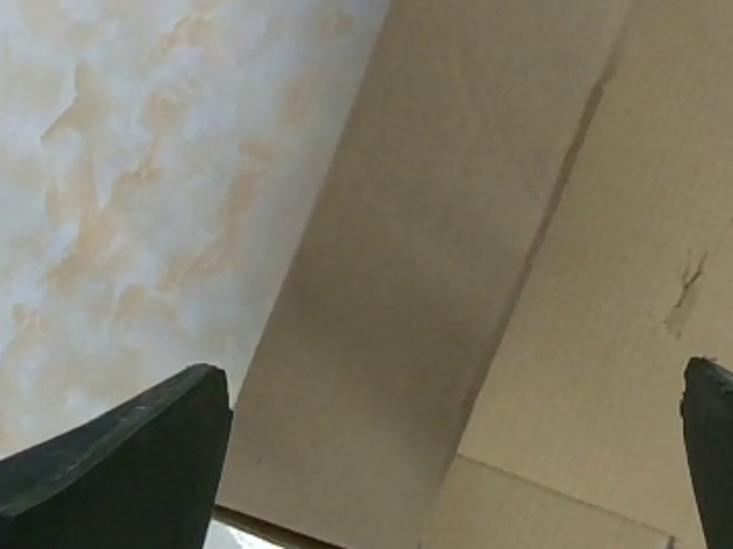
- Give the depth of the spot at column 552, row 527 relative to the camera. Tell me briefly.
- Maybe 26.8 centimetres.
- Estimate the distance between the camera and the spot at column 124, row 372. Tell me briefly.
- About 27.2 centimetres from the camera.
- How distant is the spot at column 19, row 254 from the spot at column 552, row 527? Tell me briefly.
- Just about 19.6 centimetres.
- Give me the depth of the spot at column 639, row 91. Tell me briefly.
- Roughly 24.8 centimetres from the viewpoint.
- Tell me the distance between the camera and the spot at column 67, row 25. Tell me briefly.
- Roughly 26.0 centimetres from the viewpoint.
- What's the as-the-crow-flies distance from the spot at column 67, row 25 to the spot at column 639, row 91? Tell me briefly.
- 18.0 centimetres or so.
- Who's farther from the camera here, the spot at column 352, row 155 or the spot at column 19, row 254? Answer in a sentence.
- That's the spot at column 19, row 254.
- How far off is the spot at column 124, row 372 from the spot at column 230, row 547? Tell me briefly.
- Approximately 6.9 centimetres.
